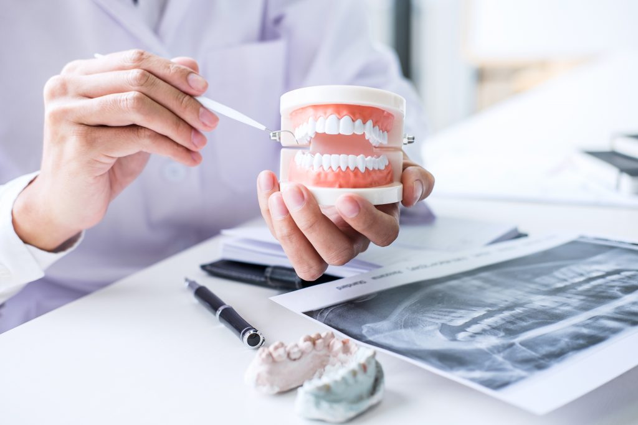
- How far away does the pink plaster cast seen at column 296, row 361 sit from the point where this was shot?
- 39.9 cm
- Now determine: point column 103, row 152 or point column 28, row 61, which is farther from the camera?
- point column 28, row 61
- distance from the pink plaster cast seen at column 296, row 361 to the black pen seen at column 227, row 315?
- 8.9 cm
